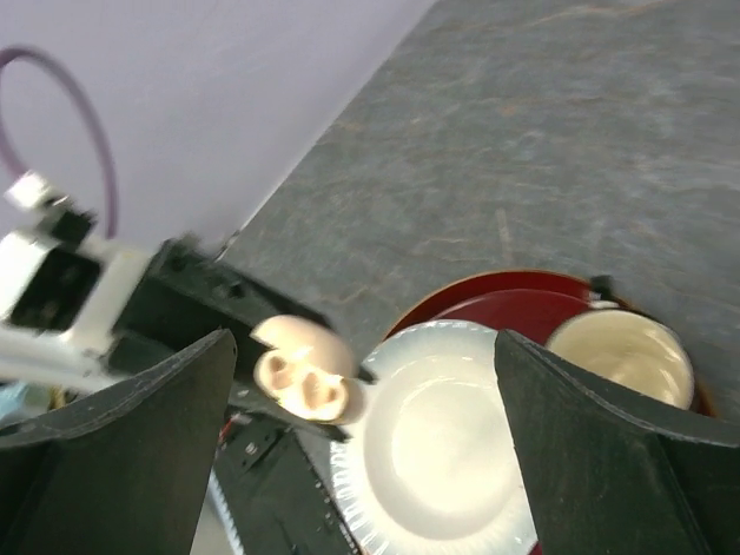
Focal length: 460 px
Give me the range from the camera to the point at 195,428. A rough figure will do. 5 inches, roughly.
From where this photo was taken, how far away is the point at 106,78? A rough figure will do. Its depth is about 23 inches.
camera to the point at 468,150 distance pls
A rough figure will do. Estimated at 21 inches.
